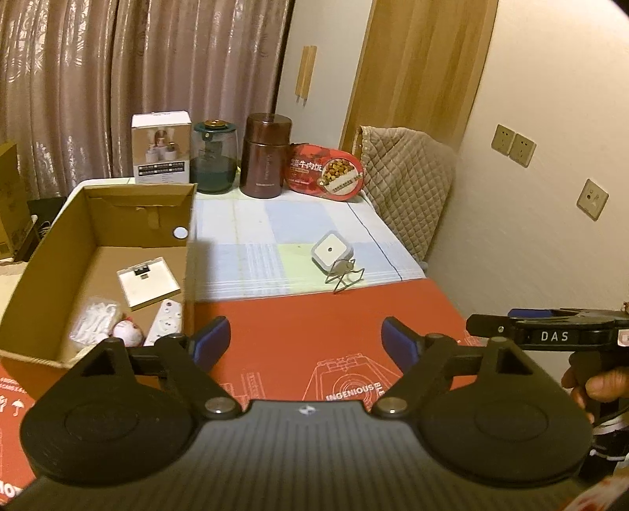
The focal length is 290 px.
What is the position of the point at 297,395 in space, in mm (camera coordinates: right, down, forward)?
(-12, 180, 333)

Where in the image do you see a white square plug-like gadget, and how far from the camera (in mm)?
(330, 250), 524 mm

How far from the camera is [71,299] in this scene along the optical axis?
1.120ft

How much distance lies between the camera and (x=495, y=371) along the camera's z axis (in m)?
0.068

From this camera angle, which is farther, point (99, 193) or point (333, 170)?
point (333, 170)

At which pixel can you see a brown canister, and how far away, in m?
[265, 157], 0.652 m

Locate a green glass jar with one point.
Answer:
[214,161]

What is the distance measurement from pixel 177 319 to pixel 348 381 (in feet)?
0.804

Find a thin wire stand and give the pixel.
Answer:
(346, 277)

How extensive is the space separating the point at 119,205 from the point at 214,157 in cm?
27.1

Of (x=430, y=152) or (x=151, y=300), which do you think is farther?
(x=430, y=152)

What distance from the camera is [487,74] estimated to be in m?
0.772

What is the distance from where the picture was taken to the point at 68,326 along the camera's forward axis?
0.313 metres

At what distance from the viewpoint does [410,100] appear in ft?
2.595

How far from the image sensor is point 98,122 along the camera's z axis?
1145mm

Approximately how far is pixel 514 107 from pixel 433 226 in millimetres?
547

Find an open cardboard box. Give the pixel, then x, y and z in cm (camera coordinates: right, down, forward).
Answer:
(98, 197), at (-35.2, -8.9, 40.0)

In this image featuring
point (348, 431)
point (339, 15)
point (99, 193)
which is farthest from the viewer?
point (339, 15)

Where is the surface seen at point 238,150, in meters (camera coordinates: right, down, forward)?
(-0.171, -0.246, 0.683)

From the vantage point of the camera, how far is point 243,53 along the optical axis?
47.84 inches

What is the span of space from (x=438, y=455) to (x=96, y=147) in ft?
5.799

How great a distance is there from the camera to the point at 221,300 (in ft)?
1.420

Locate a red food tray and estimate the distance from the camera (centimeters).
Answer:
(326, 171), 73.2 centimeters
